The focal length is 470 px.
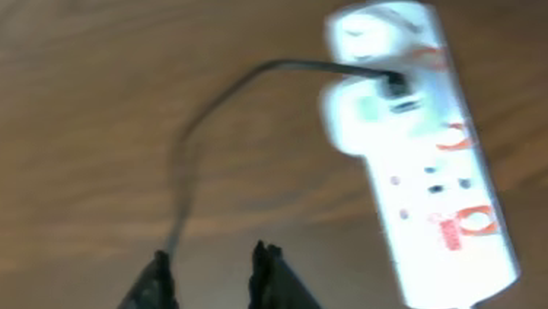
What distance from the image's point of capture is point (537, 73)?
0.34 metres

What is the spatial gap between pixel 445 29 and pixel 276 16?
0.13m

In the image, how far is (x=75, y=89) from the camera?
42.7 centimetres

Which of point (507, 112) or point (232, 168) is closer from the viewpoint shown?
point (507, 112)

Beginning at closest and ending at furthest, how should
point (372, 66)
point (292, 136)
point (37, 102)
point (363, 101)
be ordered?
point (363, 101)
point (372, 66)
point (292, 136)
point (37, 102)

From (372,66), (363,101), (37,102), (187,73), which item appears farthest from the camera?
(37,102)

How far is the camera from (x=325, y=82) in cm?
37.4

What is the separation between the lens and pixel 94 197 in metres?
0.41

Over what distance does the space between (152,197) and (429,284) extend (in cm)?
21.7

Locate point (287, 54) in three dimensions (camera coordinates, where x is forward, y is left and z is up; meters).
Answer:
(0.384, -0.010, 0.081)

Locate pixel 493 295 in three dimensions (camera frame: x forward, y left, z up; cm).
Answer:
(33.1, -13.7, -8.9)

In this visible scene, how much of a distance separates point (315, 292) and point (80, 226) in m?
0.21

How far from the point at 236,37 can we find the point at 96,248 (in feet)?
0.72

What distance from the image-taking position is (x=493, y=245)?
31.5 cm

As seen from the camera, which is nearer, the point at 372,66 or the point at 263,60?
the point at 372,66

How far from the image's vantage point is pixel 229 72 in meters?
0.39

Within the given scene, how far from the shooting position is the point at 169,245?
0.39m

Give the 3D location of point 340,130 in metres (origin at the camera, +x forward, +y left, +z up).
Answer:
(0.311, -0.041, 0.016)

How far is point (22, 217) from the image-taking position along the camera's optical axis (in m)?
0.42

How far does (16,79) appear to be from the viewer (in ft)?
1.46

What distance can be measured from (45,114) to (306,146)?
0.836 ft

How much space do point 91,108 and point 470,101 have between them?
0.31m

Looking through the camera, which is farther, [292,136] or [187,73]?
[187,73]
